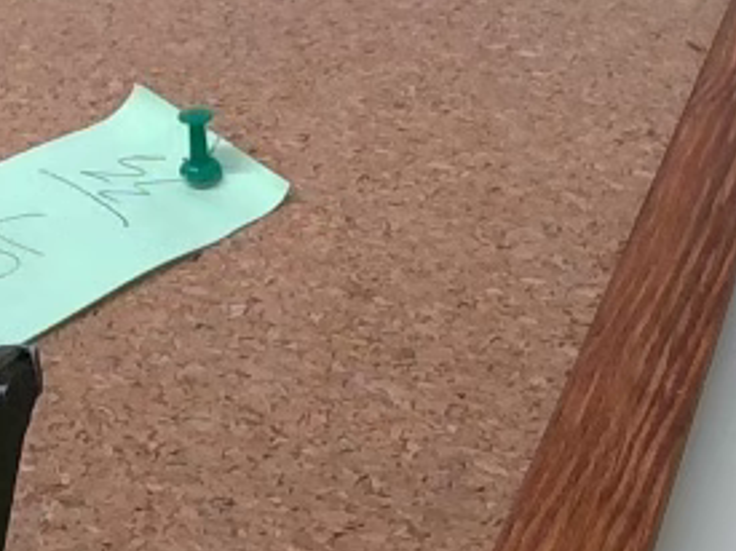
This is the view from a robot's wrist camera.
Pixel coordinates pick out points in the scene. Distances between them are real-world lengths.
Kindly provide the distance between the spot at x=204, y=14 and the spot at x=95, y=373.
approximately 12.1 cm

Can you estimate how far the spot at x=119, y=375 is from the spot at x=622, y=255?
approximately 8.3 cm

Tell me the distance from the viewpoint to the spot at x=681, y=311.
approximately 16.4 cm

Does the spot at x=204, y=14 lie beyond 56 cm of the camera? (yes/no)
no

How far away from the viewer does the spot at x=654, y=135 sit?
approximately 20.9 cm

How far back from the lens is the spot at x=432, y=220?
approximately 18.7 cm

